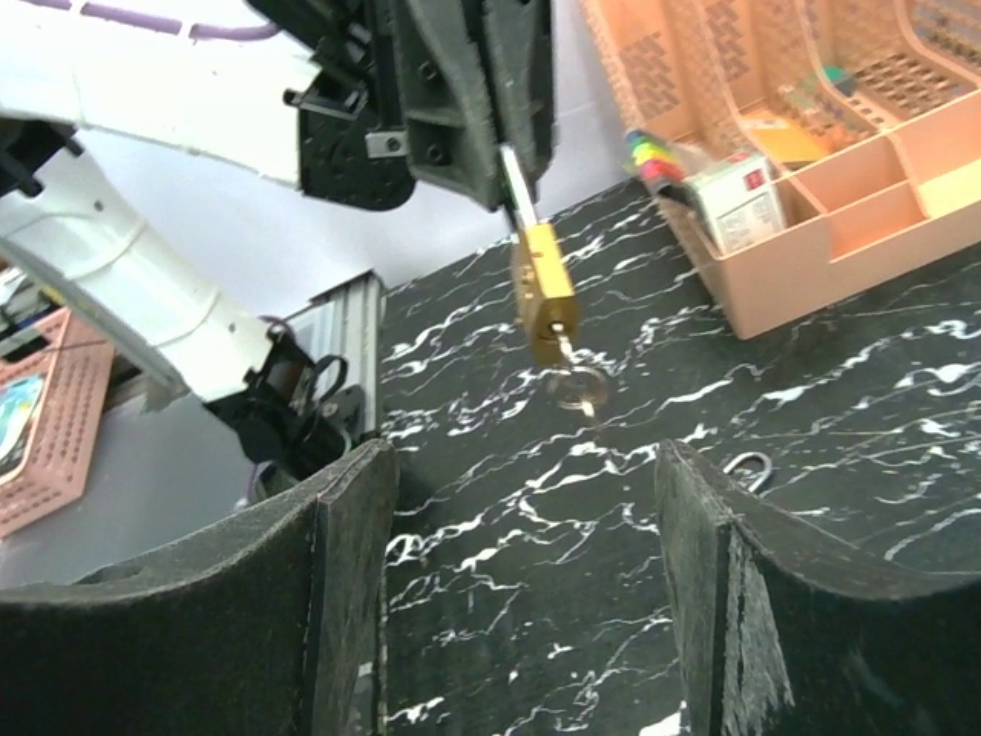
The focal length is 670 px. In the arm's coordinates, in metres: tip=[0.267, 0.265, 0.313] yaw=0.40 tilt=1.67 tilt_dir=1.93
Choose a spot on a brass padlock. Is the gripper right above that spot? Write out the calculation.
Brass padlock: pixel (541, 292)
Going straight down, the gripper lands: below the picture
Error right in the picture ~ 0.011 m
Error up in the picture ~ 0.038 m
Picture right, in the arm's axes = (cos(yaw), sin(yaw)) = (cos(0.40), sin(0.40)) = (0.921, 0.389)
Picture up, in the arm's axes = (-sin(yaw), cos(yaw)) = (-0.389, 0.921)
Move = error right * picture right + error up * picture up = 0.011 * (0.921, 0.389) + 0.038 * (-0.389, 0.921) = (-0.005, 0.039) m
New position = tip + move = (0.267, 0.265) + (-0.005, 0.039) = (0.262, 0.304) m
Length of the move = sqrt((-0.005)**2 + 0.039**2) = 0.039 m
Lined up (within 0.02 m)? 0.039 >= 0.02, so no
